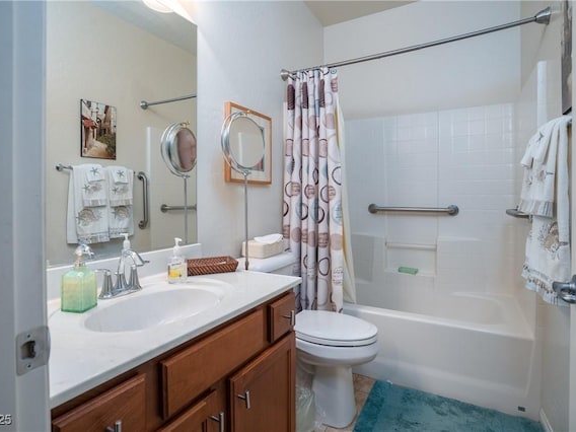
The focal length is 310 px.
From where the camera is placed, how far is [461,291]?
7.77 feet

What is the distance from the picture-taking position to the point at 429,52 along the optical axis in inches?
99.6

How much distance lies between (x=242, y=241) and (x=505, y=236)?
6.21 ft

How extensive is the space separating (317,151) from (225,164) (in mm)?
635

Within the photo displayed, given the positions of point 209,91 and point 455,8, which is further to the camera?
point 455,8

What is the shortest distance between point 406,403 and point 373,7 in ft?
9.27

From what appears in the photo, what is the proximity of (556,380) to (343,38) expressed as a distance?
276 cm

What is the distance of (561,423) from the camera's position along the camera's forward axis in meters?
1.29

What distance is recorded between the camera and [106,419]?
0.55 m

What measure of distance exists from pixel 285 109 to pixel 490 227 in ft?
5.61

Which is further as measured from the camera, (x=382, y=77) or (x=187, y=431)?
(x=382, y=77)

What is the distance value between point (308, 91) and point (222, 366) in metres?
1.65

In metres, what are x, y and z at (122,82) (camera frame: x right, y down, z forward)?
(-0.60, -0.48, 1.12)

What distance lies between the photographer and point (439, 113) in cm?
250

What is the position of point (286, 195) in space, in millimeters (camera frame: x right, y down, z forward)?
(-13, -134, 2030)

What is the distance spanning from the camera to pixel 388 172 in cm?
269

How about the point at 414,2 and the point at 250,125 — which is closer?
the point at 250,125

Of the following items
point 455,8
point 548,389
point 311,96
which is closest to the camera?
point 548,389

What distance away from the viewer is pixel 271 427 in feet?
3.44

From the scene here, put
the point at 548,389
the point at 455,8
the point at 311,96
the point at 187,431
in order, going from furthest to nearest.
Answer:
1. the point at 455,8
2. the point at 311,96
3. the point at 548,389
4. the point at 187,431

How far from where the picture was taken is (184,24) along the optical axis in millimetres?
1361

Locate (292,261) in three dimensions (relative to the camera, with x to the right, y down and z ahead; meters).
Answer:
(0.02, 0.25, 1.76)

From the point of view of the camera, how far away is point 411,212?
2602 millimetres
